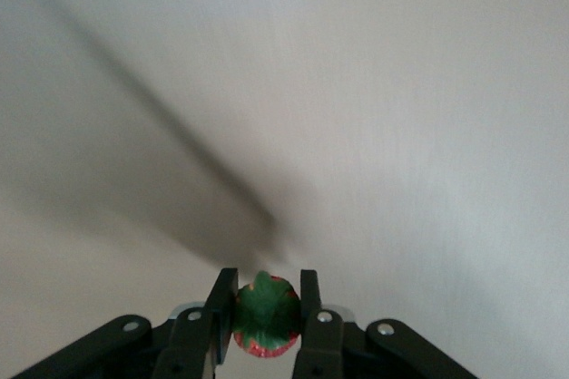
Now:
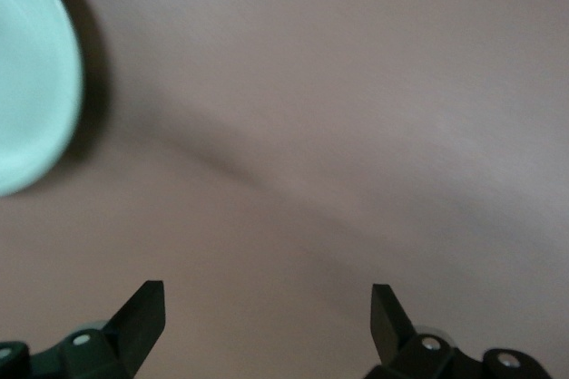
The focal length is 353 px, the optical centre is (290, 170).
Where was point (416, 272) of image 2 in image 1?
[282, 191]
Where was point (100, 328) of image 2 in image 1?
on the gripper
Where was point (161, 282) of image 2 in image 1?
on the gripper
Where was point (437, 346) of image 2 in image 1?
on the gripper
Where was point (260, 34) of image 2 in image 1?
out of view
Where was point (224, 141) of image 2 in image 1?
out of view
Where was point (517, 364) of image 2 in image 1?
on the gripper
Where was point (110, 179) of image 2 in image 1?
out of view
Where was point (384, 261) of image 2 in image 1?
[232, 155]
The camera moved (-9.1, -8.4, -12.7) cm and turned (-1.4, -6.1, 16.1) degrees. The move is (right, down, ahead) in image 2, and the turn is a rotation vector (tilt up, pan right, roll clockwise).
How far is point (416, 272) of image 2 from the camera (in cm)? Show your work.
Match in image 1: (282, 191)
Lens distortion: small
With the camera's turn undone = (282, 191) rotated by (1.4, 6.1, -16.1) degrees = (324, 179)
Shift in y = 179 - 272 = -93 px
Pixels from centre = 179 - 170 = 9 px
Depth = (focal length * move down - pixels from centre * move ahead) / shift = (353 * (-8.4) - 9 * (-12.7)) / (-93) = (-2965.2 - (-114.3)) / (-93) = -2850.9 / (-93) = 30.7 cm
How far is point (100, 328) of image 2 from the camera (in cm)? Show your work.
Match in image 1: it moves with the camera, so can't triangulate
Depth ~ 11.5 cm
